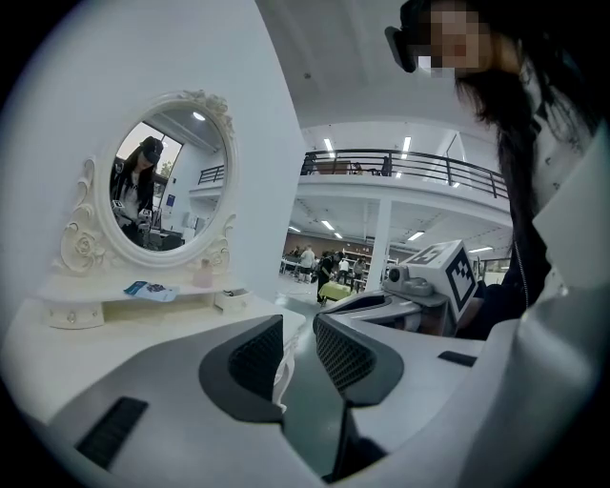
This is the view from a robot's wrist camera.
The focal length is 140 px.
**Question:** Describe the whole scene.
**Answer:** A fisheye view past a gripper's two dark, textured jaws shows a white vanity with an ornate framed mirror. A person with long dark hair and dark headgear stands close by on the right, near a white cube with black-and-white markers. Behind them is a large two-level indoor space with ceiling lights, a railed upper floor and people in the distance.

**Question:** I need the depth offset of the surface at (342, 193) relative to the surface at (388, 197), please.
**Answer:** 1.4 feet

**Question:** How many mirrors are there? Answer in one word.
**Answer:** One

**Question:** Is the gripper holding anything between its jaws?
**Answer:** No, the jaws are open and empty.

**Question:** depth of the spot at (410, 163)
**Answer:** 8.5 feet

